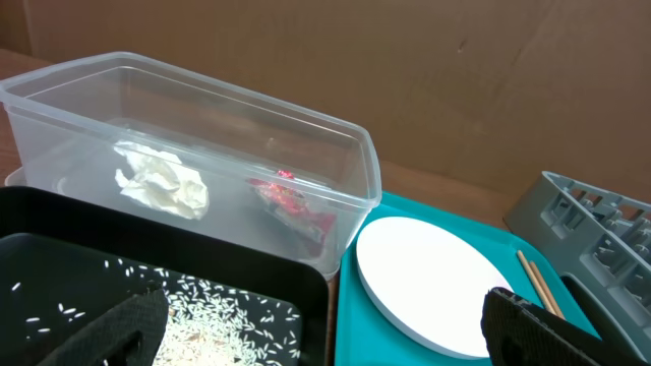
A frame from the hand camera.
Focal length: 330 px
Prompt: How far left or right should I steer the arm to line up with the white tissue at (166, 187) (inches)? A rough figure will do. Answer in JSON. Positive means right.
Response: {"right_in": -5}

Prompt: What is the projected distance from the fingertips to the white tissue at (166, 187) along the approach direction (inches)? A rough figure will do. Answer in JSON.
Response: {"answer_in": 7}

